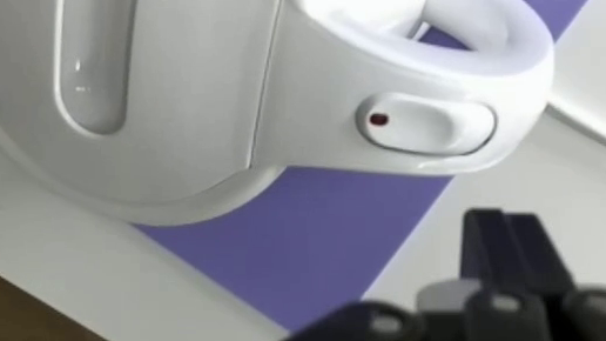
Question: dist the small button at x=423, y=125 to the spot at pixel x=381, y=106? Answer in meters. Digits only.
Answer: 0.013

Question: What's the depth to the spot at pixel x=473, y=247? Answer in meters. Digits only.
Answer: 0.155

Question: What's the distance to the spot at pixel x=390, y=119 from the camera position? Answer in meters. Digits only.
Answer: 0.224

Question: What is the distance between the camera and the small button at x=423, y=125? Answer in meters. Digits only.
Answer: 0.224

